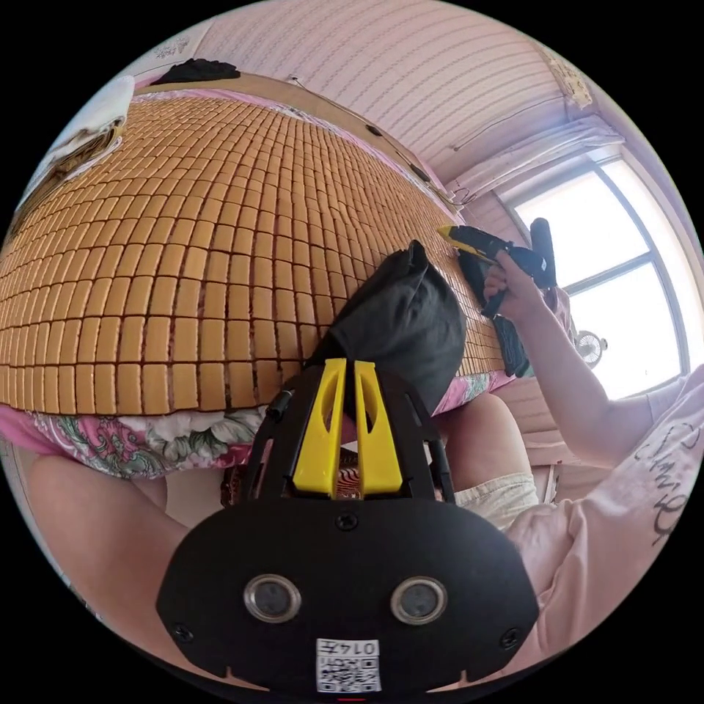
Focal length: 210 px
distance the surface at (238, 375) to the surface at (268, 188) (inches): 12.5
distance camera to the surface at (189, 251) (inches): 6.8
point-to-point distance the surface at (215, 365)–the surface at (308, 253) (inches): 8.2
the surface at (268, 188) observed depth (inches): 10.3
